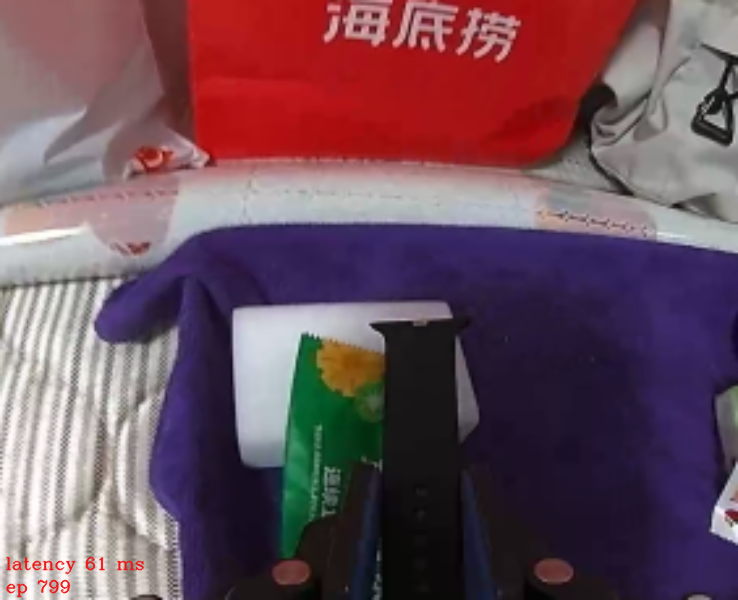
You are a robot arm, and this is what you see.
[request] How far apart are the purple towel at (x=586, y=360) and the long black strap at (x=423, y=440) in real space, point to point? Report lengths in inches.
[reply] About 5.0 in
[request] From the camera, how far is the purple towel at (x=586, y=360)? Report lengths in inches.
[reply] About 8.4 in
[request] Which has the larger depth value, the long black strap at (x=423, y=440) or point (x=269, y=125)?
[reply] Point (x=269, y=125)
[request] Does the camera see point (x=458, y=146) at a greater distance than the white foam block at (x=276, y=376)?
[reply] Yep
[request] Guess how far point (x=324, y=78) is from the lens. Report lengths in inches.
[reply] About 9.0 in
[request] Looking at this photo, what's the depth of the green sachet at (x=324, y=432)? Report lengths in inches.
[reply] About 5.5 in
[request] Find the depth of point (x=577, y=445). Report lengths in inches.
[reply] About 7.3 in
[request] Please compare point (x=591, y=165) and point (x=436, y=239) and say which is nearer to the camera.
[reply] Point (x=436, y=239)
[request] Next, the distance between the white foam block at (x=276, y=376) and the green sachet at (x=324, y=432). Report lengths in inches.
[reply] About 0.9 in
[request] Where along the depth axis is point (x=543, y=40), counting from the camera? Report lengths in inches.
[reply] About 8.7 in
